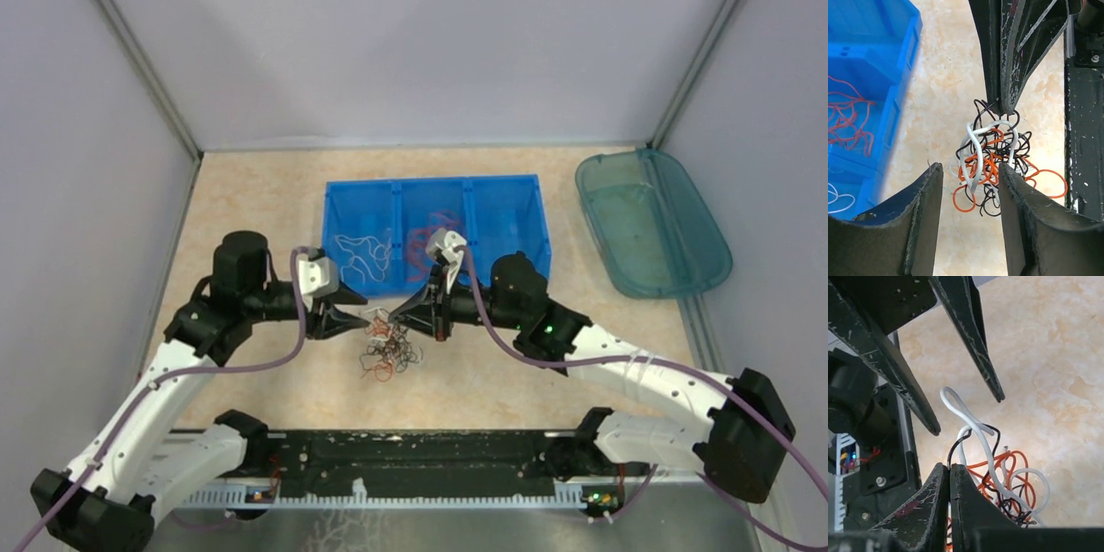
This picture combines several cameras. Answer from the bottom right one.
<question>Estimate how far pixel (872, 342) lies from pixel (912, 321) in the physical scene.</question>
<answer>539 millimeters</answer>
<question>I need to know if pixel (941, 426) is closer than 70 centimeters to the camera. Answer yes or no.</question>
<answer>yes</answer>
